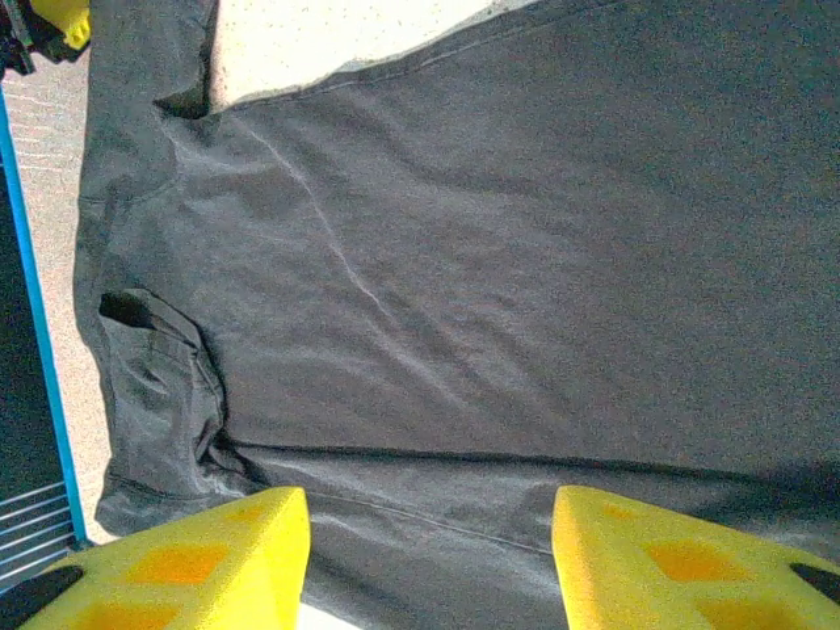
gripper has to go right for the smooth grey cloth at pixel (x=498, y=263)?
Yes.
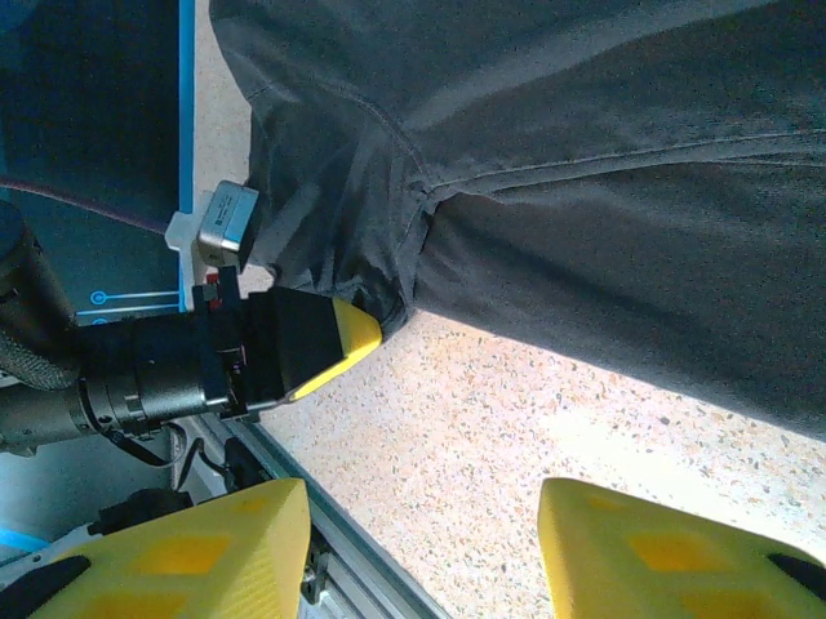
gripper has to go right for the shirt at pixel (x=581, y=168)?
Yes.
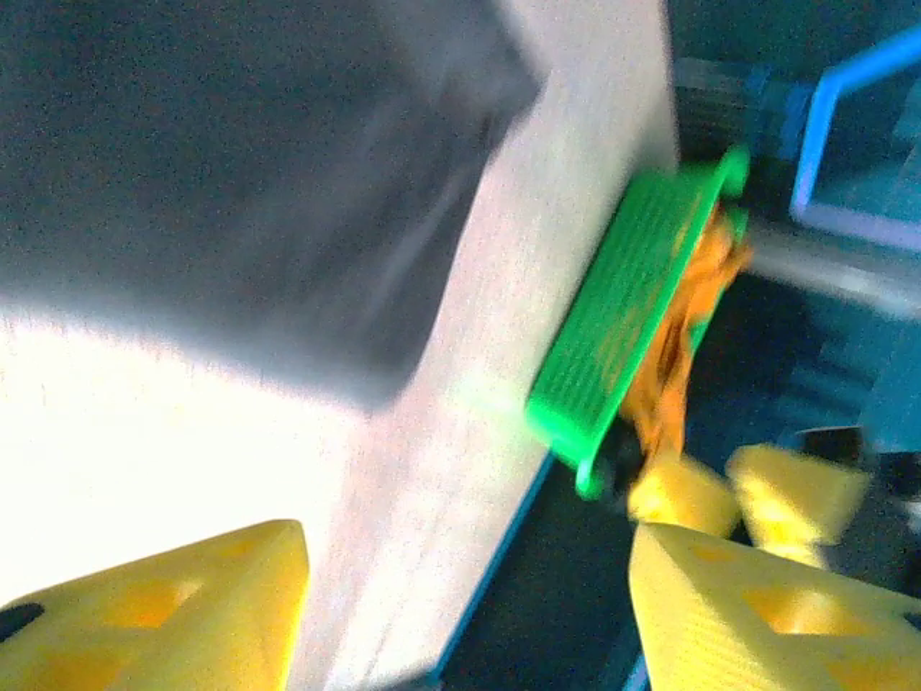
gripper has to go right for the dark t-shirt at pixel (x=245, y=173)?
No.
